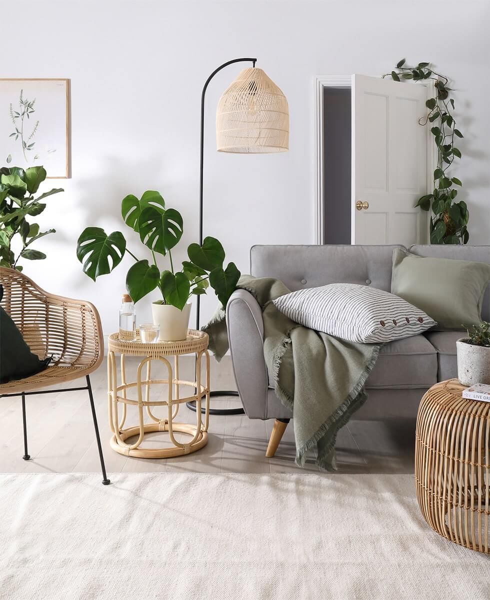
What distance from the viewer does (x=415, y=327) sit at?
7.76ft

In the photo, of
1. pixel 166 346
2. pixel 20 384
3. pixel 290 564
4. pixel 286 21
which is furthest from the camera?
pixel 286 21

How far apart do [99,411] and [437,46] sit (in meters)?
3.51

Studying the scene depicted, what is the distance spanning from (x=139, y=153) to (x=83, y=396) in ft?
6.36

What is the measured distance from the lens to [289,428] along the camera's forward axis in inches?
109

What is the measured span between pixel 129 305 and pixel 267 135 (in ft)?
4.06

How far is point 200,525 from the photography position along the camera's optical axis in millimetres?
1796

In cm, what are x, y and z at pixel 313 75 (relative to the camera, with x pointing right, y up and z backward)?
(50, 166, -433)

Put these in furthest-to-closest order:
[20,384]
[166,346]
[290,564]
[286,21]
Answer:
[286,21] > [166,346] > [20,384] > [290,564]

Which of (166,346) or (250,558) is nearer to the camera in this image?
(250,558)

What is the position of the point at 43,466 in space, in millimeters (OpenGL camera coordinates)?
(-784, -649, -2279)

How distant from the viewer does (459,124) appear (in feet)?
14.5

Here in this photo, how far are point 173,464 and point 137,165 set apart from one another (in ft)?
8.81

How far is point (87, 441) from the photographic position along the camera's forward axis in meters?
2.57

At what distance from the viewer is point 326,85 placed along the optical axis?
4.35 meters

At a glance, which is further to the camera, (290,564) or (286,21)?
(286,21)

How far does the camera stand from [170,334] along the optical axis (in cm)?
235

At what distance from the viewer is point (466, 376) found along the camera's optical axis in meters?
1.72

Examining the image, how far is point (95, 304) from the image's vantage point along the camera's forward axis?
4.48m

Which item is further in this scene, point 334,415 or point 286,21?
point 286,21

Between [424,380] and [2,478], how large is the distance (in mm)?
1613

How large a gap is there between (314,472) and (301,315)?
63cm

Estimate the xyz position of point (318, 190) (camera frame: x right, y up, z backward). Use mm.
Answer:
(548, 819, -4387)
